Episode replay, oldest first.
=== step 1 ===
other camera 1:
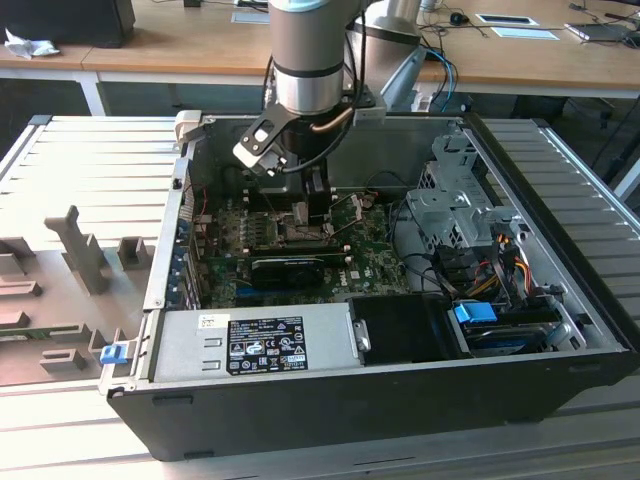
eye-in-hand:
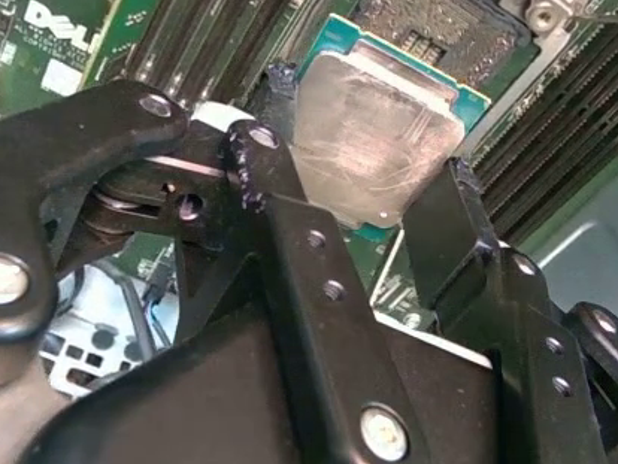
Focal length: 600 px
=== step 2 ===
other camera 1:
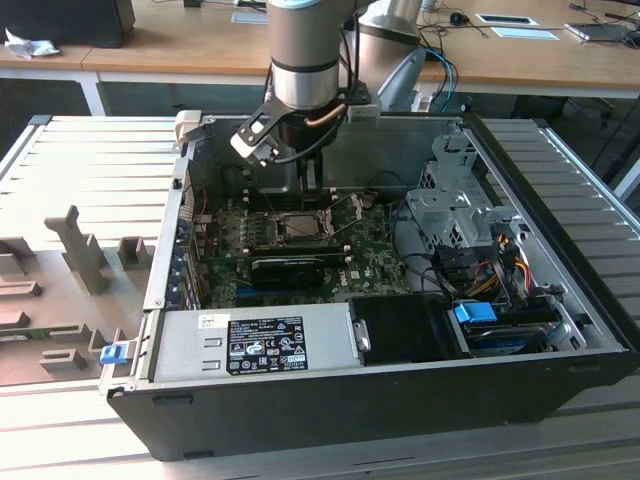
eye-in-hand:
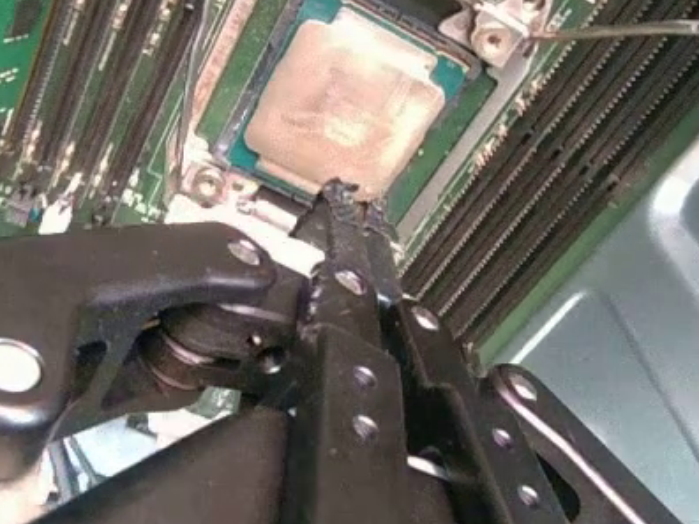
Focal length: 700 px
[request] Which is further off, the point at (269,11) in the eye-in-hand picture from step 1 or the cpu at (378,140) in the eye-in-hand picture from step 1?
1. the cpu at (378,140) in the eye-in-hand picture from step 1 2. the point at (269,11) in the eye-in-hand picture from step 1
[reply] 2
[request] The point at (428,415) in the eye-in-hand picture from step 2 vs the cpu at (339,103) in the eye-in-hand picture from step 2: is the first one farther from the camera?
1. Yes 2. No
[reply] 2
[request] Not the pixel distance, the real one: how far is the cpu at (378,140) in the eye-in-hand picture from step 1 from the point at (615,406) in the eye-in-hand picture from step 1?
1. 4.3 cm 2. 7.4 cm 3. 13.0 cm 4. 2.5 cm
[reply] 2
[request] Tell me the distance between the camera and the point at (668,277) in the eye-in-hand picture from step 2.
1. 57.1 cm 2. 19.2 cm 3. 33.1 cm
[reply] 2
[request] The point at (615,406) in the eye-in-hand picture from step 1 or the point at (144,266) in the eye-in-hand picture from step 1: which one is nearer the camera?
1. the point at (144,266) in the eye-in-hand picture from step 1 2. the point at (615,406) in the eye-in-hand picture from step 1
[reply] 2
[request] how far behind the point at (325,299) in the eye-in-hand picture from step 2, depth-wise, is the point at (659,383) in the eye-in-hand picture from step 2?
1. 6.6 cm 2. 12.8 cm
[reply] 1
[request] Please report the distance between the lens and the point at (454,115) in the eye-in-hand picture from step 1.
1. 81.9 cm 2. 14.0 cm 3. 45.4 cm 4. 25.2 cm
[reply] 2
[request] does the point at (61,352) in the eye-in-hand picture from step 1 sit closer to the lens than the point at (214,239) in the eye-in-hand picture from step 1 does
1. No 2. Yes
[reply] 1
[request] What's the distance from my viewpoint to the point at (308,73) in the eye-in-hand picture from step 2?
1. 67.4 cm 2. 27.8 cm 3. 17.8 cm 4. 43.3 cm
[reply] 3
